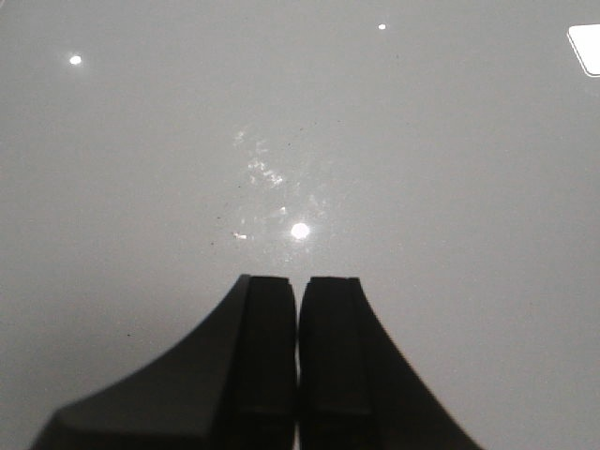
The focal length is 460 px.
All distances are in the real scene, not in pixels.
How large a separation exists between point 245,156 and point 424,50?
190 mm

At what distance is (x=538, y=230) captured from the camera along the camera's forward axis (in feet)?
0.98

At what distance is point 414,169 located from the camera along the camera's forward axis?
1.097 ft

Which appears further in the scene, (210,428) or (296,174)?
(296,174)

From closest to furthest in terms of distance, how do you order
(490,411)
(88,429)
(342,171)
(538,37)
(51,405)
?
(88,429), (490,411), (51,405), (342,171), (538,37)

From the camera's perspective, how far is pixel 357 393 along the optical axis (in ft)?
0.24

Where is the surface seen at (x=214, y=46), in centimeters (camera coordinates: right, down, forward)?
(-8.2, -15.0, 43.9)

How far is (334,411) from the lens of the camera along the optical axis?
7.1 cm

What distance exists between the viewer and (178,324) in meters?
0.28

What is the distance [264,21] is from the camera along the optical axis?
45.5cm

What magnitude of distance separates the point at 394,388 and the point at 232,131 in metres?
0.32

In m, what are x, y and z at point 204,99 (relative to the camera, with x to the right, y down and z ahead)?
(-0.083, -0.090, 0.397)

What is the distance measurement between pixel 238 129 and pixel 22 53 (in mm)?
257

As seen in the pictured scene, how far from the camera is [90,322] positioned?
28.9 centimetres

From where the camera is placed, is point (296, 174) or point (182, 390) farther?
point (296, 174)

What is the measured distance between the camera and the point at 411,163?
33.8 centimetres

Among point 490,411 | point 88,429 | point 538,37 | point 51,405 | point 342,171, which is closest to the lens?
point 88,429

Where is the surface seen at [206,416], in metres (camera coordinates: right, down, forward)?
(-0.013, 0.029, 0.063)

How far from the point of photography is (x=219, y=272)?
0.984 feet

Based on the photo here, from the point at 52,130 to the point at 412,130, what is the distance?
0.30 metres

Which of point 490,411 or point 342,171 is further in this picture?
point 342,171

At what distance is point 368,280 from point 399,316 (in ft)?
0.09

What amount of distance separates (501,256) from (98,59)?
392mm
